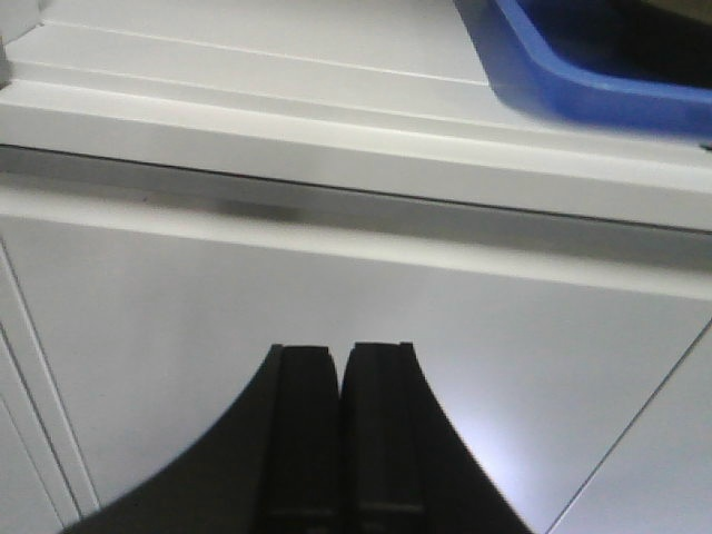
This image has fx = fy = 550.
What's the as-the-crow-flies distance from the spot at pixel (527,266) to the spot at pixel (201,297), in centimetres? roughly 19.9 cm
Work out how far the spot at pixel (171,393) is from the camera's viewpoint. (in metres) roughly 0.409 m
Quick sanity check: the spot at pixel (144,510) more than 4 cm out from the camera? yep
